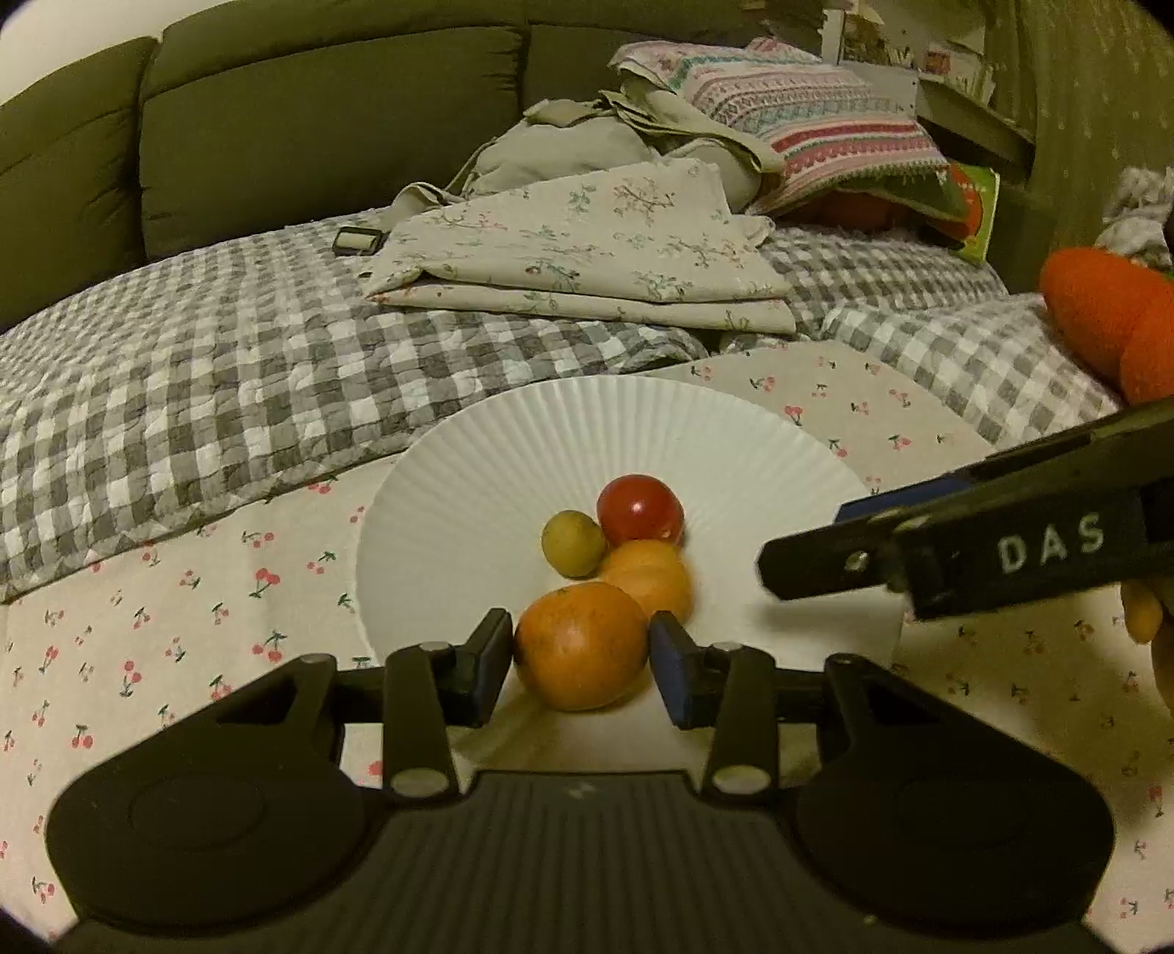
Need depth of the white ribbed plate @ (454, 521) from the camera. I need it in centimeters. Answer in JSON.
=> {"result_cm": 22.2}
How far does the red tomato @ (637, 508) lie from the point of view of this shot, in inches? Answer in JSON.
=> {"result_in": 8.5}
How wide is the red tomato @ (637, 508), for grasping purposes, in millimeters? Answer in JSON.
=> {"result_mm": 35}
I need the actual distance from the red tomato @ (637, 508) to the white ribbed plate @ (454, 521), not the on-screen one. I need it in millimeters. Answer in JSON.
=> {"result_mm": 75}
